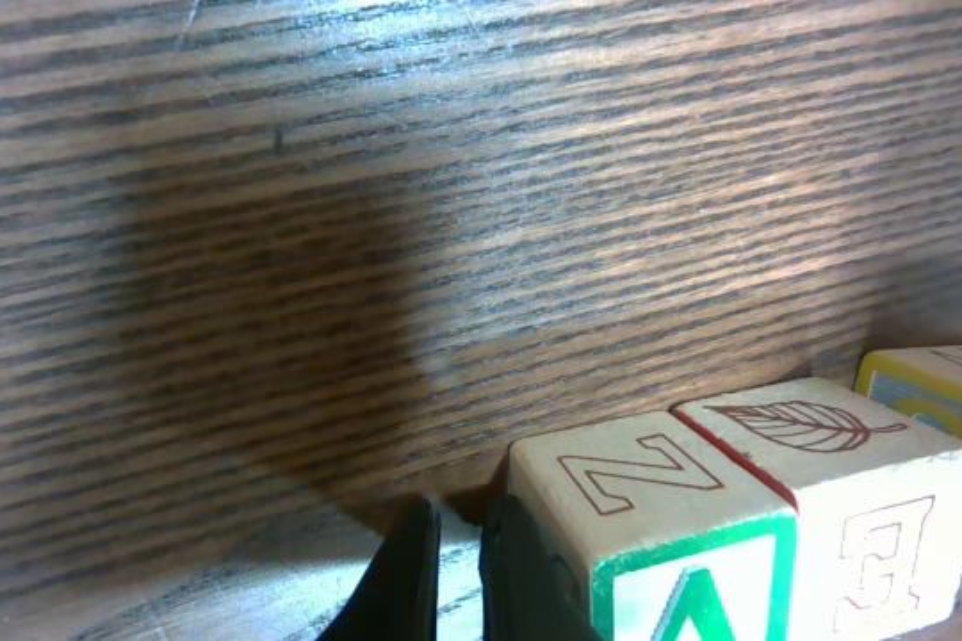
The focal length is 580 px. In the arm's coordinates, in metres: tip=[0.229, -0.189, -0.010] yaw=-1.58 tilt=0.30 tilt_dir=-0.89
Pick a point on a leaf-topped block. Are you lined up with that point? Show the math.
Leaf-topped block: at (875, 478)
Spot straight below the gripper: (445, 518)
Gap right in the image ~ 0.052 m
Gap up in the image ~ 0.018 m
Image right, in the arm's axes = (cos(yaw), sin(yaw)) = (cos(-1.58), sin(-1.58)) = (-0.009, -1.000)
Image up, in the arm's axes = (-sin(yaw), cos(yaw)) = (1.000, -0.009)
Move = gap right * image right + gap up * image up = 0.052 * (-0.009, -1.000) + 0.018 * (1.000, -0.009) = (0.018, -0.052) m
Goal = tip + move = (0.229, -0.189) + (0.018, -0.052) = (0.247, -0.241) m
Length of the move = sqrt(0.018**2 + (-0.052)**2) = 0.055 m
Lined up (within 0.02 m)? 0.055 >= 0.02, so no
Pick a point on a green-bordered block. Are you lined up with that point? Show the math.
Green-bordered block: at (667, 527)
Spot straight below the gripper: (445, 518)
Gap right in the image ~ 0.022 m
Gap up in the image ~ 0.014 m
Image right, in the arm's axes = (cos(yaw), sin(yaw)) = (cos(-1.58), sin(-1.58)) = (-0.009, -1.000)
Image up, in the arm's axes = (-sin(yaw), cos(yaw)) = (1.000, -0.009)
Move = gap right * image right + gap up * image up = 0.022 * (-0.009, -1.000) + 0.014 * (1.000, -0.009) = (0.014, -0.022) m
Goal = tip + move = (0.229, -0.189) + (0.014, -0.022) = (0.243, -0.211) m
Length of the move = sqrt(0.014**2 + (-0.022)**2) = 0.026 m
Lined up (within 0.02 m)? 0.026 >= 0.02, so no
